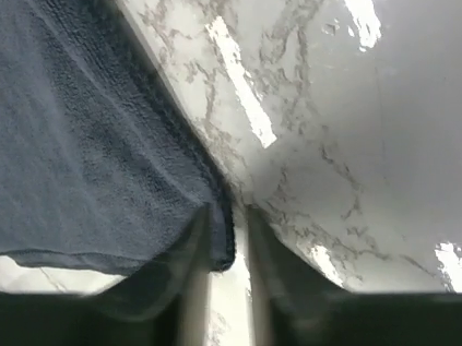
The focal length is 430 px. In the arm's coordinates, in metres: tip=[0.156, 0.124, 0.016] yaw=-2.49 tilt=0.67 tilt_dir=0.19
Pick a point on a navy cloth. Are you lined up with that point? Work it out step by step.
Navy cloth: at (27, 106)
Where the gripper would land if lowered straight down: (237, 207)
Error right in the image ≈ -0.105 m
Error up in the image ≈ 0.014 m
Image right, in the arm's axes = (cos(yaw), sin(yaw)) = (cos(-2.49), sin(-2.49)) = (-0.795, -0.606)
Image up, in the arm's axes = (-sin(yaw), cos(yaw)) = (0.606, -0.795)
Move = error right * image right + error up * image up = -0.105 * (-0.795, -0.606) + 0.014 * (0.606, -0.795) = (0.092, 0.052) m
Target = tip + move = (0.156, 0.124) + (0.092, 0.052) = (0.248, 0.176) m
Length of the move = sqrt(0.092^2 + 0.052^2) = 0.106 m
Lined up (within 0.02 m)? 0.106 >= 0.02, so no
